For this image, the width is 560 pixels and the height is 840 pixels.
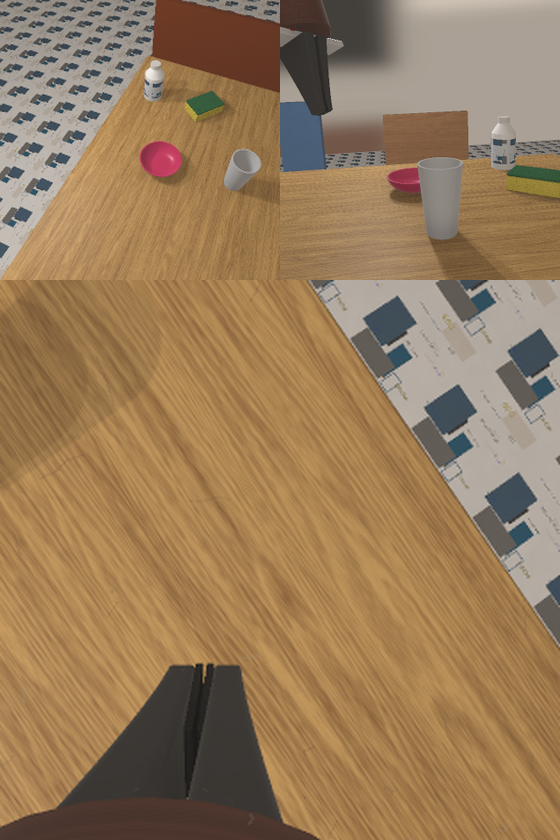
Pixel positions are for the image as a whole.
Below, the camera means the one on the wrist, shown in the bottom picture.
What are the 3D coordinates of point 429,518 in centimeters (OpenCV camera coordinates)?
(8.0, -2.2, 36.6)

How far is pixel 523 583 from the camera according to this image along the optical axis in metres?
1.36

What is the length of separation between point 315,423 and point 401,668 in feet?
0.45

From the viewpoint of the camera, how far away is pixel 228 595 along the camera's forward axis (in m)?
0.35

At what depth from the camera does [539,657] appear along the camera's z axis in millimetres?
370

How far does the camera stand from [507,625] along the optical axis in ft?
1.21

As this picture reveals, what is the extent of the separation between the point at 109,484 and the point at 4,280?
0.383 ft

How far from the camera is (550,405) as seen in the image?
138.2 centimetres

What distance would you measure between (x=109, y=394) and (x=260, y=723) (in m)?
0.18

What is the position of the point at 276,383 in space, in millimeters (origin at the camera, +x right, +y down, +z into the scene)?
(-2, -93, 360)

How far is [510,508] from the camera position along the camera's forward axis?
1361mm

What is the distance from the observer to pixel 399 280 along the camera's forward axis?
1.36 m

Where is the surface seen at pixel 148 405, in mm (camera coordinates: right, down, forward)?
(-68, -80, 352)

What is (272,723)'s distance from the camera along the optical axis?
35.1 centimetres

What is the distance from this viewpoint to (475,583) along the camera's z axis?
0.37 metres

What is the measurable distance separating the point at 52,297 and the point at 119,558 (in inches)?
5.47
